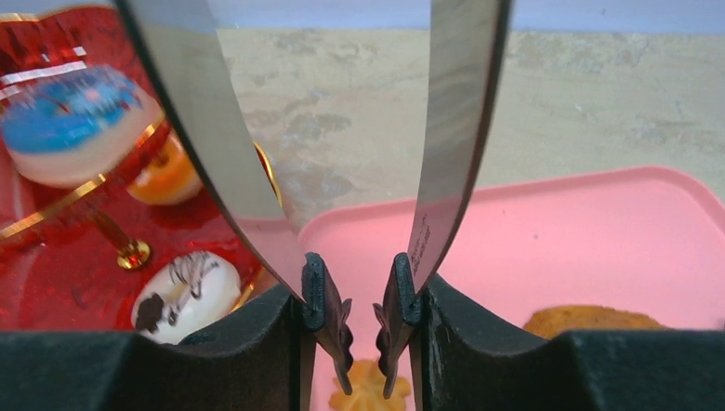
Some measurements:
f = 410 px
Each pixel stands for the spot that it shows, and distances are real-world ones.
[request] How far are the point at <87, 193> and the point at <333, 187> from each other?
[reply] 200 mm
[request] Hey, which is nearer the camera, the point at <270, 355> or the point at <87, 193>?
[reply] the point at <270, 355>
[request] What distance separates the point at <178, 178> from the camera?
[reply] 316 mm
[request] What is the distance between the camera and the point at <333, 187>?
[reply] 341 mm
